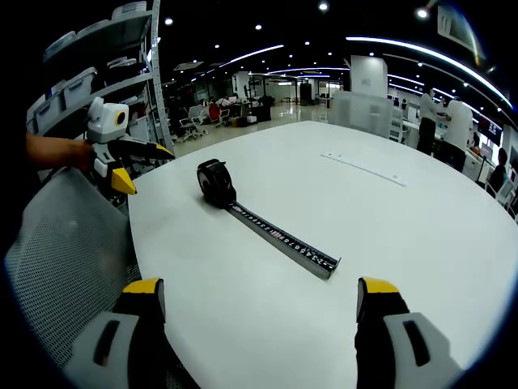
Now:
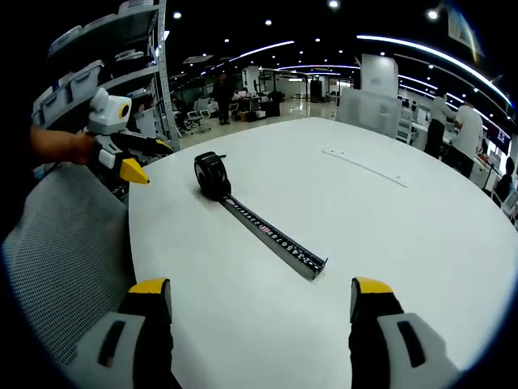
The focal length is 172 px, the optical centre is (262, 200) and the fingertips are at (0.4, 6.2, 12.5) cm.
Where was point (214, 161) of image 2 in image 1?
[219, 169]
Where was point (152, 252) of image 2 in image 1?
[154, 258]
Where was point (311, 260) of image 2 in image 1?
[325, 260]
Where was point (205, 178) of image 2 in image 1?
[209, 186]
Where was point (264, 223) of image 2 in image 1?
[274, 228]
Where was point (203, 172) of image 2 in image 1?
[208, 179]
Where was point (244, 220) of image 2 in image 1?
[254, 226]
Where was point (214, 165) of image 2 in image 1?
[220, 173]
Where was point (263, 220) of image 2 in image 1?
[273, 226]
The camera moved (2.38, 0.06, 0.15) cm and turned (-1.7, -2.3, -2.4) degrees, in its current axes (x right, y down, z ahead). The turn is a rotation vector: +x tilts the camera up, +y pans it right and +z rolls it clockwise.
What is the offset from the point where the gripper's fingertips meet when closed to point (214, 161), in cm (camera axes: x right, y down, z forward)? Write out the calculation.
Match in image 1: (219, 169)
Lens distortion: small
Corrected for the turn = (219, 169) rotated by (1.7, 2.3, 2.4) degrees = (227, 162)
Parallax in x = 227 - 214 = 13 px
Pixels from centre = 227 - 262 = -35 px
Depth = (focal length · move right - pixels from centre · move ahead) / parallax = (172 · 2.38 - (-35) · 0.15) / 13 = (409.36 - (-5.25)) / 13 = 414.61 / 13 = 31.9 cm
Right of the camera ≈ -9.4 cm
Down from the camera ≈ -7.5 cm
From the fingertips = (right, down, depth) - fingertips = (-9.4, -7.5, 31.9) - (0.4, 6.2, 12.5) = (-9.8, -13.7, 19.4) cm
Would the fingertips close on that exact spot? no
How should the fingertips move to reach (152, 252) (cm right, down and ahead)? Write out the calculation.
Match in image 1: (154, 258)
Lens distortion: too large to triangulate
Depth by eye ≈ 23.3 cm
Right of the camera ≈ -18.2 cm
Down from the camera ≈ 8.6 cm
From the fingertips = (right, down, depth) - fingertips = (-18.2, 8.6, 23.3) - (0.4, 6.2, 12.5) = (-18.6, 2.4, 10.8) cm
Would the fingertips close on that exact spot? no
